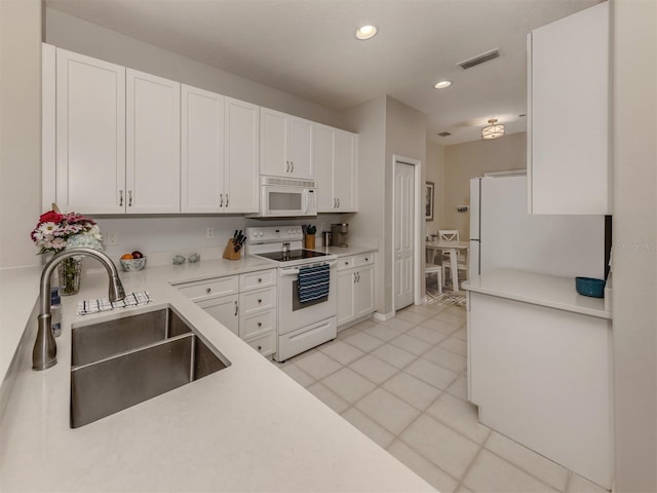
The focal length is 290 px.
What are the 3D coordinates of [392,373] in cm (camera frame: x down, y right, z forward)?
(111, 56, 255)

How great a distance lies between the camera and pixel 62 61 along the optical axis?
1.89 meters

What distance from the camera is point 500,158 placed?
19.2 ft

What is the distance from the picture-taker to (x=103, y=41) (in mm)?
2328

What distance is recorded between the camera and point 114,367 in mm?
1021

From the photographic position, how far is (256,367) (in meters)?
0.94

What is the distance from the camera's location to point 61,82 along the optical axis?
6.20 ft

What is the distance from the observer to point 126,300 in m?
1.54

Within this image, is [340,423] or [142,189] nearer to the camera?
[340,423]

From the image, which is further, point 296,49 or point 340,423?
point 296,49

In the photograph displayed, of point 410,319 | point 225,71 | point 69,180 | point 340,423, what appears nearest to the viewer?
point 340,423

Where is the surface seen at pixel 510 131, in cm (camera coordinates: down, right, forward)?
(-217, 346, 552)

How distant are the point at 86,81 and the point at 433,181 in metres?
6.01

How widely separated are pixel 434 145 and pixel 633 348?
594cm

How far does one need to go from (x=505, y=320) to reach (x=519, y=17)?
7.68 ft

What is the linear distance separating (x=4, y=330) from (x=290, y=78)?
3166 millimetres

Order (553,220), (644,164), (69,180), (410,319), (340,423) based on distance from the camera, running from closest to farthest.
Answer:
(340,423), (644,164), (69,180), (553,220), (410,319)

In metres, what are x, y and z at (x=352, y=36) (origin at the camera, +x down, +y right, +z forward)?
(-1.78, 0.20, 2.46)

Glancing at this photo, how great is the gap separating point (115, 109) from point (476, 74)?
348 cm

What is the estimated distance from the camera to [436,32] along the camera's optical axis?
2.43 meters

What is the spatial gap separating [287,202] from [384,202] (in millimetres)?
1277

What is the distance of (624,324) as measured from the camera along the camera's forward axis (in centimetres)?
132
